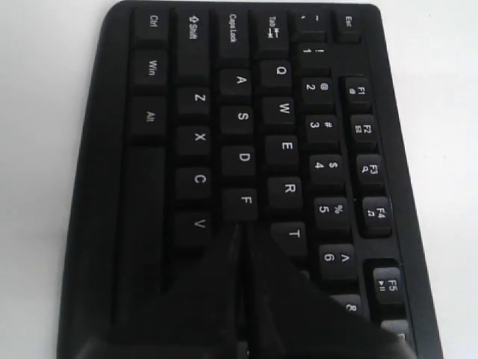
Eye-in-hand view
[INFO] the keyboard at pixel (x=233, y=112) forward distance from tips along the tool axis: 6.0 cm
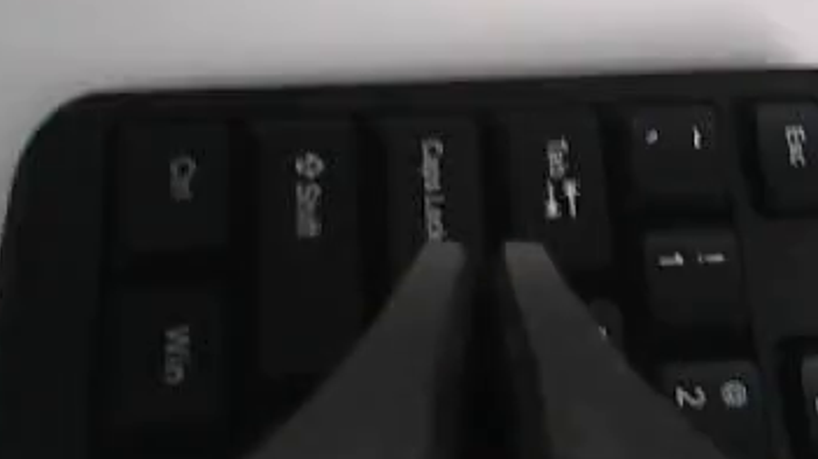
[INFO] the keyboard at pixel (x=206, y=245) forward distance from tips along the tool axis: 4.7 cm
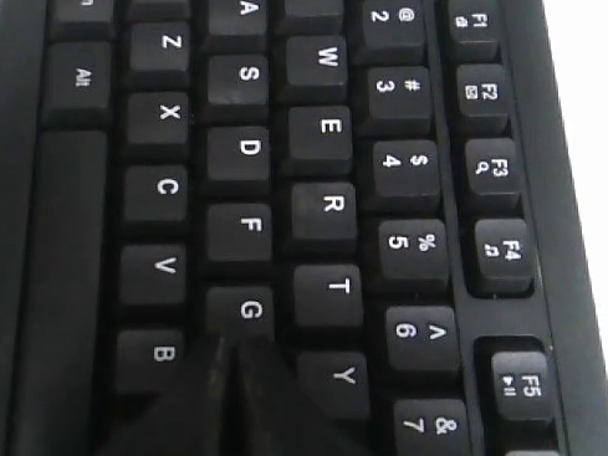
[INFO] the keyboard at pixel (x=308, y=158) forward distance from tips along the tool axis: 3.6 cm
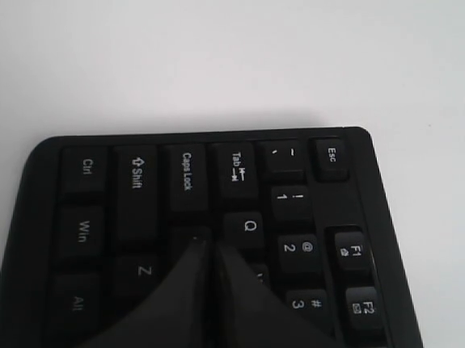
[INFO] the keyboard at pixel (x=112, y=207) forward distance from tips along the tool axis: 3.2 cm
